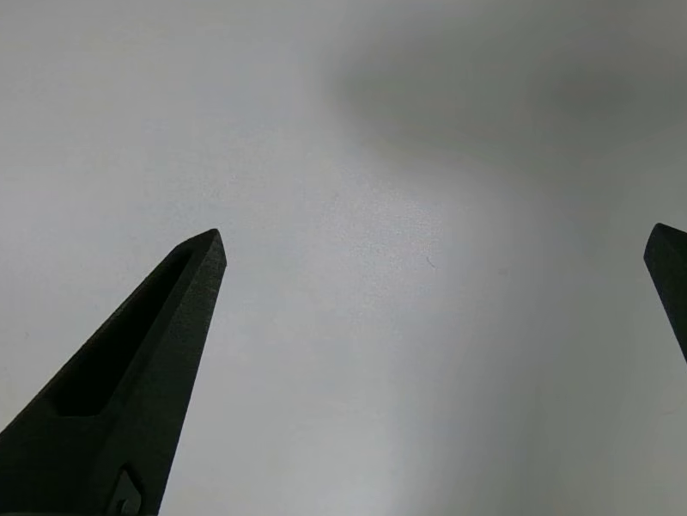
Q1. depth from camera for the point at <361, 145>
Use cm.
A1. Seen from the camera, the point at <361, 145> lies at a depth of 21.1 centimeters.

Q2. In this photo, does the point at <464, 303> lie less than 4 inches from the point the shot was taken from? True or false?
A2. False

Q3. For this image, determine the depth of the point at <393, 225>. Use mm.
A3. From the viewpoint of this photo, the point at <393, 225> is 218 millimeters away.

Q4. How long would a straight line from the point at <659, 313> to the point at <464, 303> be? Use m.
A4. The point at <659, 313> and the point at <464, 303> sit about 0.077 meters from each other.

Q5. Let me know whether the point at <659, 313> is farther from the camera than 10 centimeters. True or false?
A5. True

